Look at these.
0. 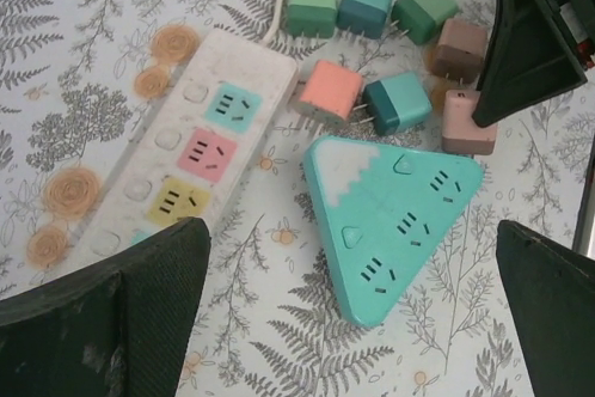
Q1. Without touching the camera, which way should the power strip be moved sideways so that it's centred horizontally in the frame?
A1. right

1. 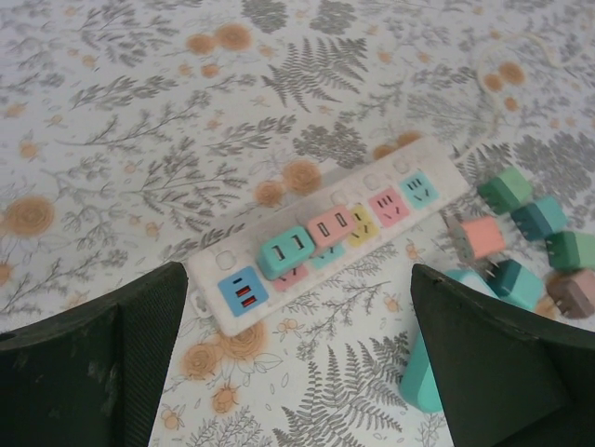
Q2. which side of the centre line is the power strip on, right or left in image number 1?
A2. right

